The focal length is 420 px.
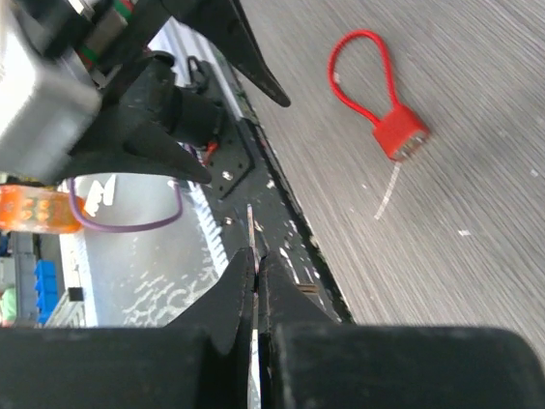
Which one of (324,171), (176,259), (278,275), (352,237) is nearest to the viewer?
(278,275)

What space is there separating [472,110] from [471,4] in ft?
0.270

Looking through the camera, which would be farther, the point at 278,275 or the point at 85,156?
the point at 85,156

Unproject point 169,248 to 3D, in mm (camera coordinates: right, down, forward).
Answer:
(-141, 61, 568)

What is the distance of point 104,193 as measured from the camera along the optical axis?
29.61 inches

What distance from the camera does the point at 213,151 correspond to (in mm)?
512

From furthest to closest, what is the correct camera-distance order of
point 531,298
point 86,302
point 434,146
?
point 86,302
point 434,146
point 531,298

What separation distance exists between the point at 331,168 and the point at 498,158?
142 mm

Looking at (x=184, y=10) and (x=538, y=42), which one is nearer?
(x=184, y=10)

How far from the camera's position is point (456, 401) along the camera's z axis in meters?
0.031

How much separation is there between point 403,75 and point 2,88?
0.297m

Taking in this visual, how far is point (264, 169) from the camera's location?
1.486 feet

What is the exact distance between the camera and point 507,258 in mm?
271

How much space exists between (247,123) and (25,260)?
3703mm

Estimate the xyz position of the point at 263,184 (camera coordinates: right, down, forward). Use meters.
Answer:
(-0.010, -0.022, 0.450)

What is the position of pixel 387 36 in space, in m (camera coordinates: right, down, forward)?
(0.099, -0.145, 0.362)

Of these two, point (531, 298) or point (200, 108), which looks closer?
point (531, 298)

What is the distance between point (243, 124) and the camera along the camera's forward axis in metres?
0.490

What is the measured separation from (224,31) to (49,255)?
3.829 m

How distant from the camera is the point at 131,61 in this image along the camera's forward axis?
0.692 ft

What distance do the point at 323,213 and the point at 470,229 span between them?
0.133 meters

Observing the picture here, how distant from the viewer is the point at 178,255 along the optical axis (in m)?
0.549

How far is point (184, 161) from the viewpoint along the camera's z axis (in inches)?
10.53
